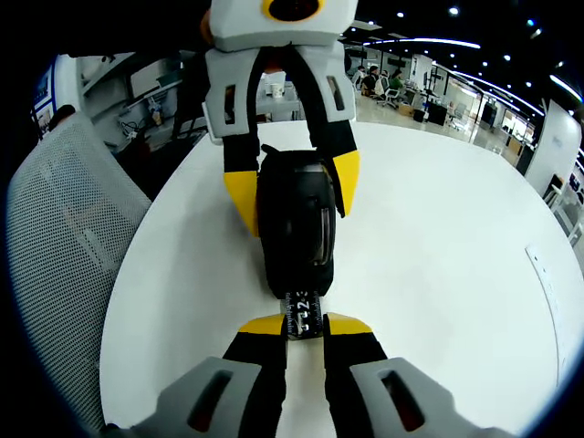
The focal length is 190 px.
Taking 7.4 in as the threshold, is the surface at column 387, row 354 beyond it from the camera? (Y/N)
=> N
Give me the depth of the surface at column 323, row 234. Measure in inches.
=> 4.1 in
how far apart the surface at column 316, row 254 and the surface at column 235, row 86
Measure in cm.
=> 11.4 cm
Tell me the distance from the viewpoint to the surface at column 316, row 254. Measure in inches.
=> 4.2 in
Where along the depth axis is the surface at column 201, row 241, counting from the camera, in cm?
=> 17.6 cm
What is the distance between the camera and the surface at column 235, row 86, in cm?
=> 9.3 cm
